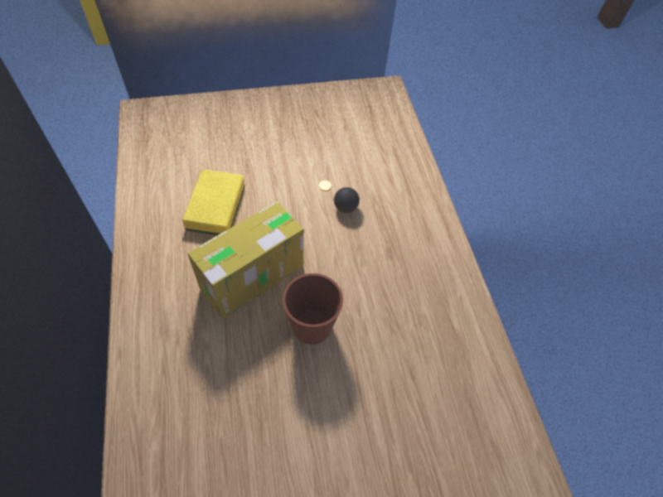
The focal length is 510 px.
Input: Could you tell me how far apart the box at (249, 258) and the sponge at (214, 202) really are? Roughly is fine. Tell me briefly.
Output: Around 17 cm, point to point.
Input: Could you tell me how far apart the cup at (312, 306) and the ball at (346, 200) really are? Roughly is fine. Tell me briefly.
Output: Around 17 cm, point to point.
Input: Could you tell me how far apart pixel (446, 480) and pixel (41, 91) really are? Roughly is fine. Tell me briefly.
Output: Around 208 cm, point to point.
Input: Could you tell me how far apart pixel (263, 212) and pixel (206, 227) really are? Roughly is fine. Tell me briefly.
Output: Around 12 cm, point to point.
Input: Could you tell me how far apart pixel (207, 210) and pixel (42, 398) really are? Roughly is fine. Tell me briefly.
Output: Around 39 cm, point to point.
Input: Say which is nearer to the lens: pixel (221, 295) or the sponge at (214, 202). Tell me briefly.
Output: Closer: pixel (221, 295)
